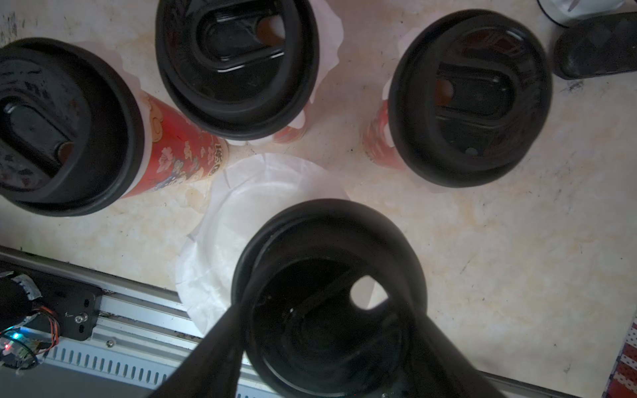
I wonder if the point at (276, 51) is further away from the camera than the point at (434, 276). Yes or no?
=> no
I wonder if the point at (497, 364) is further away from the camera than the point at (80, 81). Yes or no?
=> yes
I wonder if the point at (143, 116) is further away from the camera than the point at (97, 367). Yes or no?
=> no
Depth estimate for the point at (68, 110), please. I need it in centimetres. Number only.
=> 11.2
What's the spatial distance between the point at (276, 51) and the point at (97, 367) in centimetres? Number only.
=> 45.7
